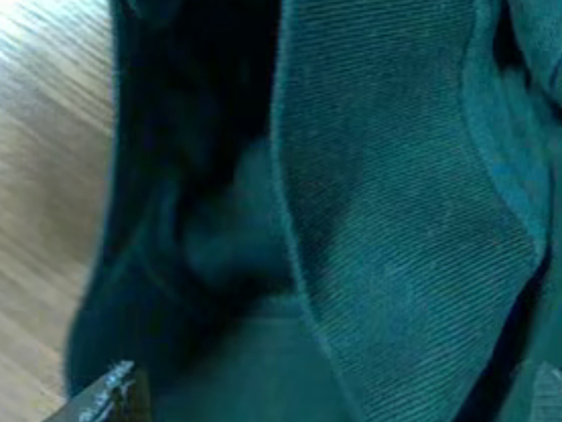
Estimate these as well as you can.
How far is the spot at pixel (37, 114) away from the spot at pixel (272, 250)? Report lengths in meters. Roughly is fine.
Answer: The 3D distance between the spot at pixel (37, 114) and the spot at pixel (272, 250) comes to 0.11 m.
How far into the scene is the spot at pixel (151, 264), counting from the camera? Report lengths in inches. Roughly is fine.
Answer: The spot at pixel (151, 264) appears at a camera distance of 8 in.
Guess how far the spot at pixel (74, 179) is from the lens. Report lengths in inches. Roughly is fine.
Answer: Measured from the camera, the spot at pixel (74, 179) is 10 in away.
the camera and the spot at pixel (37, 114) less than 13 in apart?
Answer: yes
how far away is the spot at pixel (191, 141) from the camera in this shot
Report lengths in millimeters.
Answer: Looking through the camera, the spot at pixel (191, 141) is about 210 mm away.
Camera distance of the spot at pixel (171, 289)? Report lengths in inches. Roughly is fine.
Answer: The camera is separated from the spot at pixel (171, 289) by 8 in.
